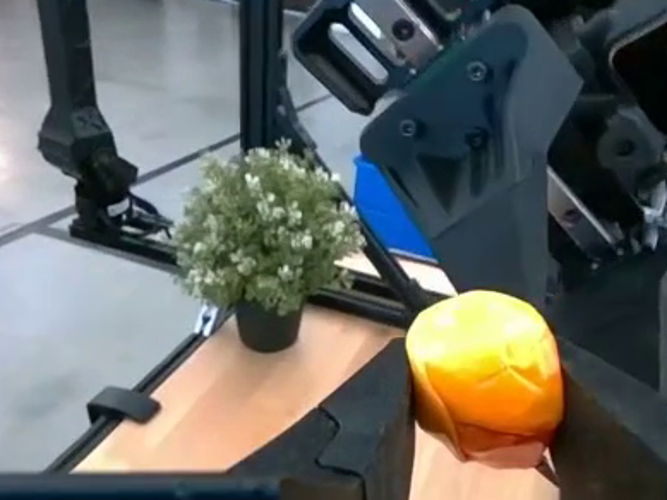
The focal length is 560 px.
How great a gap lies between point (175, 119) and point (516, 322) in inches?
157.16

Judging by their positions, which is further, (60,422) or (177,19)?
(177,19)

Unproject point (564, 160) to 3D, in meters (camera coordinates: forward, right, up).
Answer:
(0.173, 0.076, 0.030)

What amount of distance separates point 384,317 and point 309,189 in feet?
0.686

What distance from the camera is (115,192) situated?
2.571 feet

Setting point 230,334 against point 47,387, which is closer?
point 230,334

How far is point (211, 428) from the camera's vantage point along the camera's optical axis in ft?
1.741

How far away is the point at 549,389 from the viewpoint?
0.277ft

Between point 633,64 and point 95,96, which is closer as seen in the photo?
point 633,64

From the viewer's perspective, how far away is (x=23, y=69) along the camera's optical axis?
15.057ft

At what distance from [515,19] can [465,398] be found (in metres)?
0.097

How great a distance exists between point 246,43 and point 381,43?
1.533 feet

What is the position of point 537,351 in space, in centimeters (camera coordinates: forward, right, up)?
(8.5, 3.3, -1.6)

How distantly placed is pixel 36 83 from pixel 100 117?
13.748 feet

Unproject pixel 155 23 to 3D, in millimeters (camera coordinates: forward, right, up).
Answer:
(5692, -1675, 2184)

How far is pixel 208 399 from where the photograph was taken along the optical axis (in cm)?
56.4

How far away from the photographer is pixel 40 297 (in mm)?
2157

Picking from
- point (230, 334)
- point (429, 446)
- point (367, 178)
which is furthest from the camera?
point (367, 178)

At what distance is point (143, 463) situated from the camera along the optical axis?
49.5 centimetres

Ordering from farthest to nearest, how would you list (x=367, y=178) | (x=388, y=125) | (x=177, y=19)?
(x=177, y=19), (x=367, y=178), (x=388, y=125)

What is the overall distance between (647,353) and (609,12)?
107 mm

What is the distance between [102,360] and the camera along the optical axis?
6.150 ft

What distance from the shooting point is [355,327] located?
679 mm
